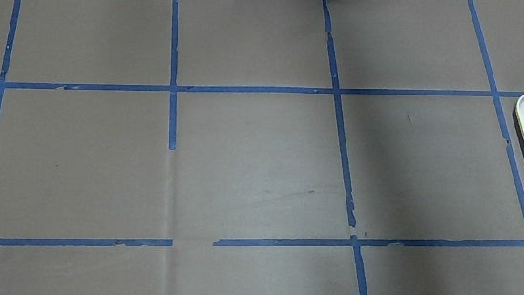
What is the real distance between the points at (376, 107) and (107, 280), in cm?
45.3
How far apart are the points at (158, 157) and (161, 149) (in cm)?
1.3
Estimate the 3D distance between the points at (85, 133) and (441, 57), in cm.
55.1
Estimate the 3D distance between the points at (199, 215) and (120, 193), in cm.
11.0
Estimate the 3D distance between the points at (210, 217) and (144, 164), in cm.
11.9
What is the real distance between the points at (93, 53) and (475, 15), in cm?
61.1
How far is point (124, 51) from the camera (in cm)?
99.9
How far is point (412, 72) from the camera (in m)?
1.001
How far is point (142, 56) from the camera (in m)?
0.994
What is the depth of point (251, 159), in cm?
91.3
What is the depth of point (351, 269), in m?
0.844
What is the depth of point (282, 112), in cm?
95.8
